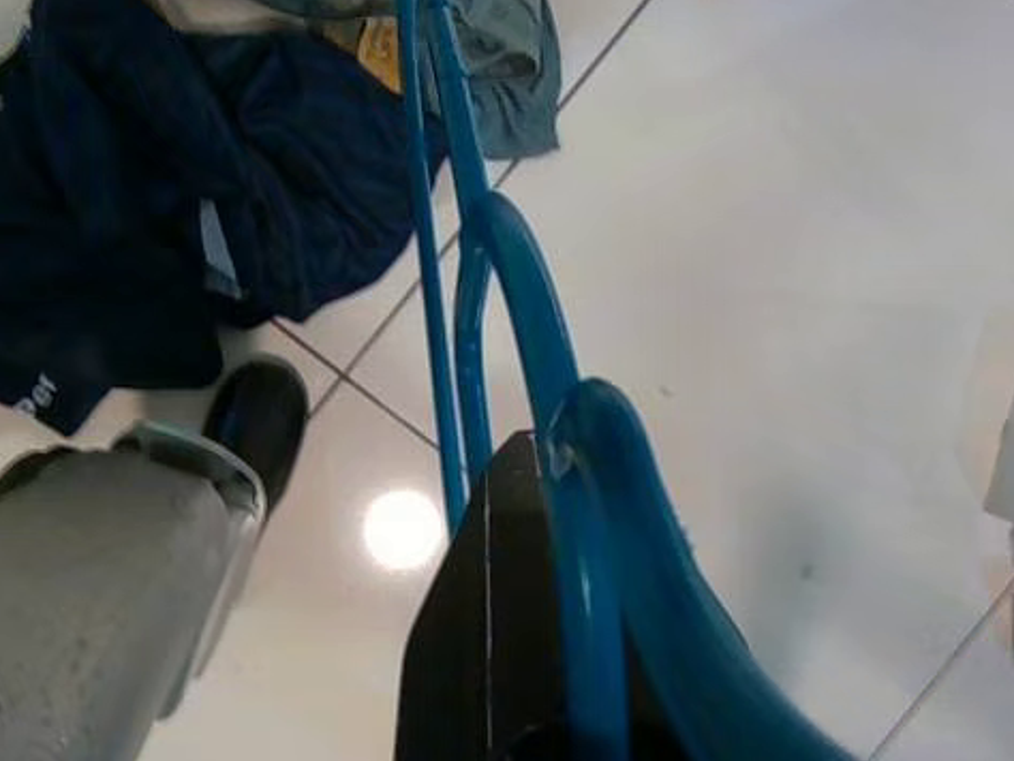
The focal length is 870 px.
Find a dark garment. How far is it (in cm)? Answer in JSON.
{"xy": [140, 184], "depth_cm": 53.7}
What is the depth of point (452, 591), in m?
0.076
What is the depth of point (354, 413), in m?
0.654
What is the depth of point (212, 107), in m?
0.543
